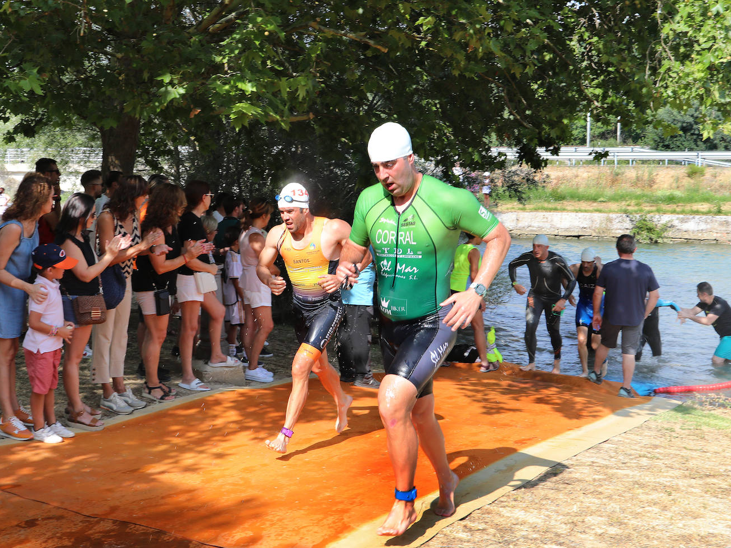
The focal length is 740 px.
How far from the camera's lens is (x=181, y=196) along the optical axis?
22.3 ft

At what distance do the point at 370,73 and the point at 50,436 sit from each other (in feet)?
19.2

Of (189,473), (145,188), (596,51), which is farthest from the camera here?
(596,51)

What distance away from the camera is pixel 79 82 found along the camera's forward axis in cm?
814

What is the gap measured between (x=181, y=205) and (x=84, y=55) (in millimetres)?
2262

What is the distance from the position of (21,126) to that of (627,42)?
8.59m

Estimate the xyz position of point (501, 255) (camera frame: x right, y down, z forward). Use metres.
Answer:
(0.75, -0.10, 4.07)

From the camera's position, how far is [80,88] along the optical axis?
795cm

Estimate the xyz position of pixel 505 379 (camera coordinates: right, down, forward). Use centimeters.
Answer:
(164, 124, 864)

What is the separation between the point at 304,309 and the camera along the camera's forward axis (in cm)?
601

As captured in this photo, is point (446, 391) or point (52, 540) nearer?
point (52, 540)

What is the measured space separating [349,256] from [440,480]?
1.48 m

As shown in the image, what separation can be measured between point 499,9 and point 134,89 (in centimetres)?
426

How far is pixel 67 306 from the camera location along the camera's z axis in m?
5.96

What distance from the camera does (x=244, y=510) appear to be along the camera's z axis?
456cm

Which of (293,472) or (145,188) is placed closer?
(293,472)

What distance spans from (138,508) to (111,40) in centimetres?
571

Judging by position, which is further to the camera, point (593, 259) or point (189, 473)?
point (593, 259)

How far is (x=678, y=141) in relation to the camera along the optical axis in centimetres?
4263

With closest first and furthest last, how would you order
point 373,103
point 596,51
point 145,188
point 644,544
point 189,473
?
point 644,544, point 189,473, point 145,188, point 596,51, point 373,103

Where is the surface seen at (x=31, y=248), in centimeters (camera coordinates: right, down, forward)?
(-266, -20, 588)

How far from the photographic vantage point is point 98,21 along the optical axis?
7.53 metres

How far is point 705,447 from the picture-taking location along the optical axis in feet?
19.4
